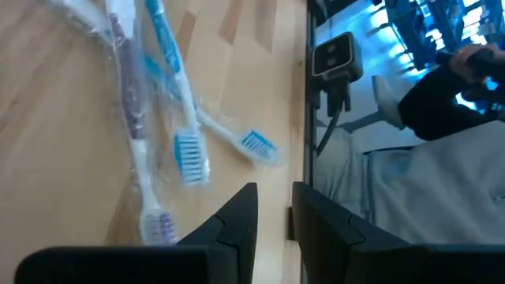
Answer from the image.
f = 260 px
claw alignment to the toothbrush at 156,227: left: 56 mm; down: 23 mm
